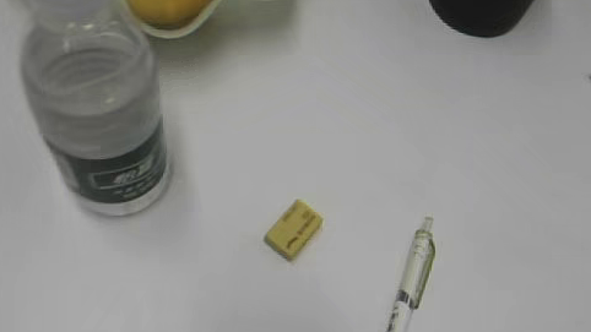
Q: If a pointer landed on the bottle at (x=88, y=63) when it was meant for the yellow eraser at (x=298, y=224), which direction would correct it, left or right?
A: right
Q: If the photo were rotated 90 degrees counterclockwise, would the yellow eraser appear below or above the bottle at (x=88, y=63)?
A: above
